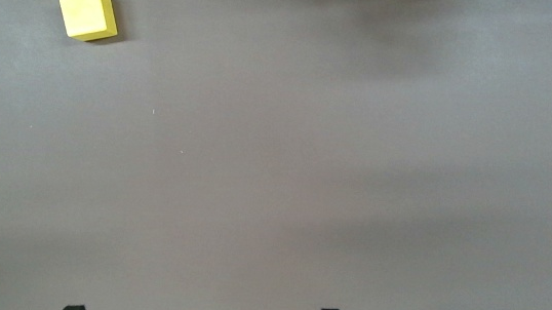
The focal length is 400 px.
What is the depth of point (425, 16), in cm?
51.5
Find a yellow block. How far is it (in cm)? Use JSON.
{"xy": [88, 13], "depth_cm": 47.0}
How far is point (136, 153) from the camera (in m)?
0.554
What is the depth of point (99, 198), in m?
0.568
